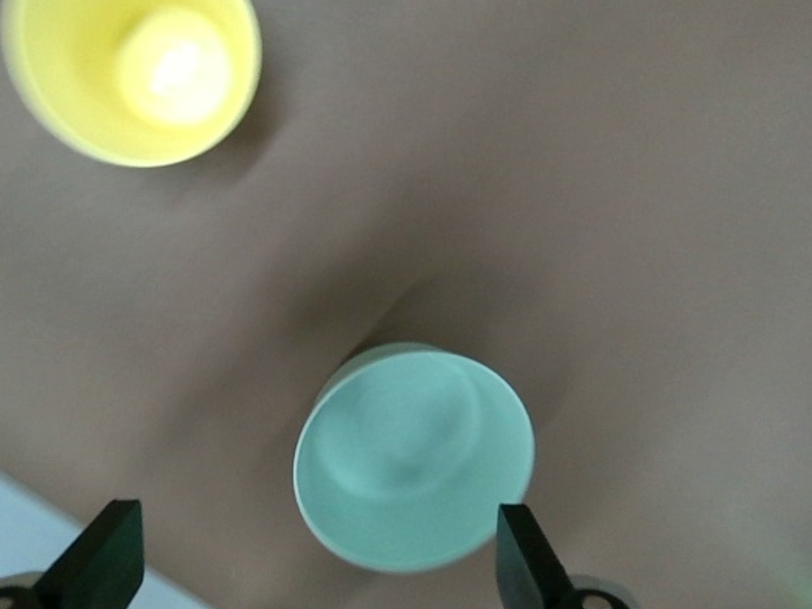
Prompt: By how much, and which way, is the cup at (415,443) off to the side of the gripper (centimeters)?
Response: Best guess: 4.1 cm right.

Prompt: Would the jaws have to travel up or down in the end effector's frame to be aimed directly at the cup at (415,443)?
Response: Move down.

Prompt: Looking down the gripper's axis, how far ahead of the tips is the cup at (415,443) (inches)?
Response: 7.0 in along the approach axis.

